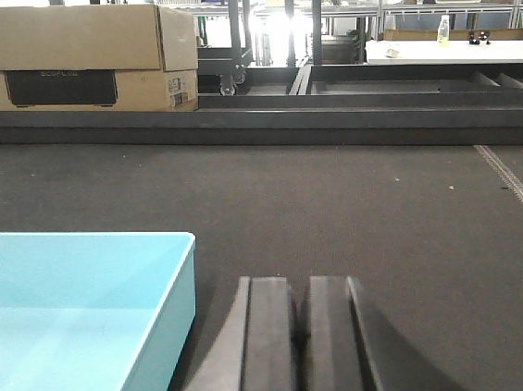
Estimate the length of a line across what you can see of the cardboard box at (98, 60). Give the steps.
Physical size ≈ 21.3 cm
Endpoints: (98, 6), (98, 109)
Apparent size = 109 - 6 = 103 px
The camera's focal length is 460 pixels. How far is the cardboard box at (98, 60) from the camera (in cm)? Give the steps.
Distance from the camera = focal length × physical size / apparent size = 460 × 21.3 / 103 = 95.1 cm
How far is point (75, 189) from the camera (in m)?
0.82
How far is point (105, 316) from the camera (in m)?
0.52
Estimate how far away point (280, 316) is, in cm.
9.3
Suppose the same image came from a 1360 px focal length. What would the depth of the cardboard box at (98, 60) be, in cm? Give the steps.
Distance from the camera = focal length × physical size / apparent size = 1360 × 21.3 / 103 = 281.2 cm
